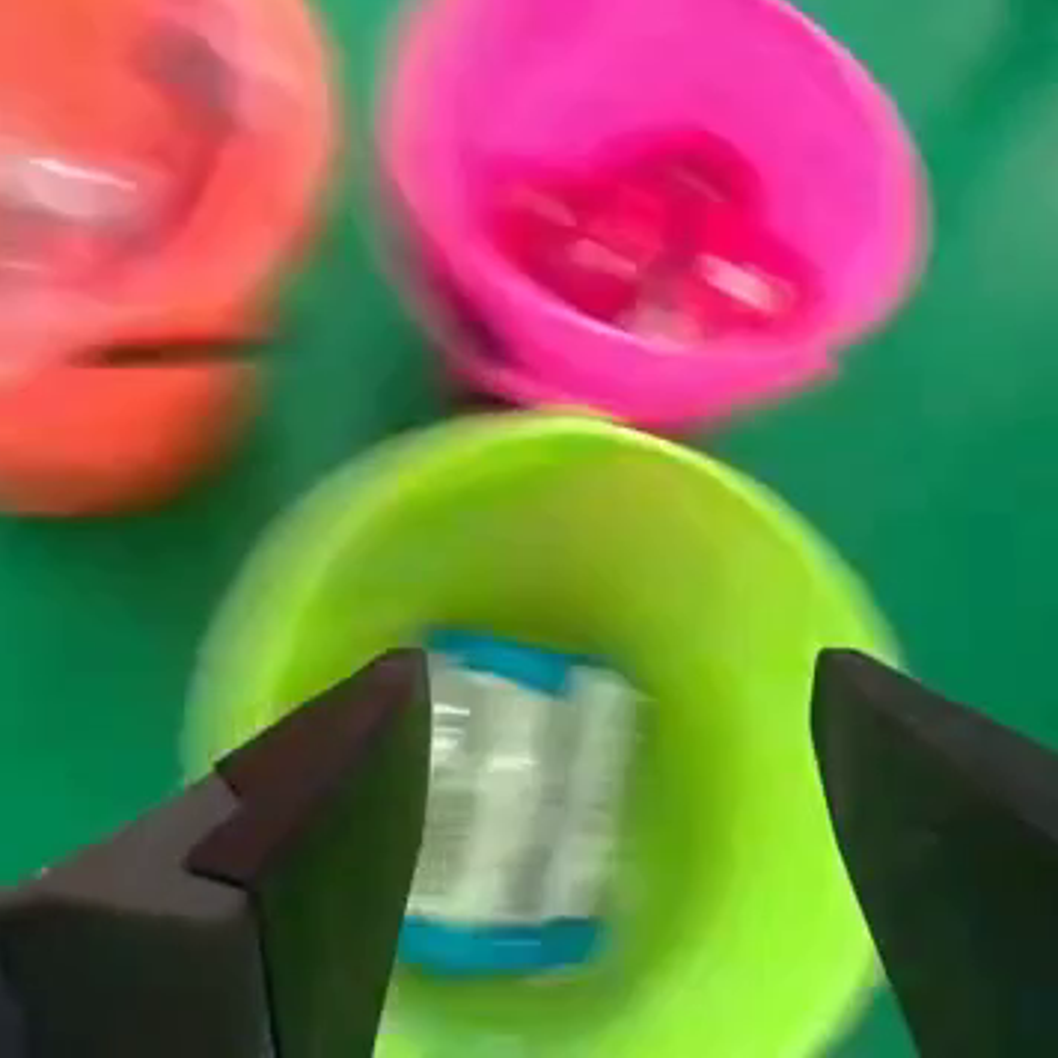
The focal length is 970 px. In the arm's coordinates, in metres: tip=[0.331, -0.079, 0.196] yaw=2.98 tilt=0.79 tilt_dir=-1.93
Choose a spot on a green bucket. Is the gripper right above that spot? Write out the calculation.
Green bucket: at (735, 702)
Going straight down, the gripper lands at: (467, 852)
Gap right in the image ≈ 0.068 m
Gap up in the image ≈ 0.036 m
Image right, in the arm's axes = (cos(yaw), sin(yaw)) = (cos(2.98), sin(2.98)) = (-0.987, 0.161)
Image up, in the arm's axes = (-sin(yaw), cos(yaw)) = (-0.161, -0.987)
Move = gap right × image right + gap up × image up = 0.068 × (-0.987, 0.161) + 0.036 × (-0.161, -0.987) = (-0.073, -0.025) m
New position = tip + move = (0.331, -0.079) + (-0.073, -0.025) = (0.258, -0.104) m
Length of the move = √((-0.073)² + (-0.025)²) = 0.077 m
Lined up (within 0.02 m)? 0.077 ≥ 0.02, so no
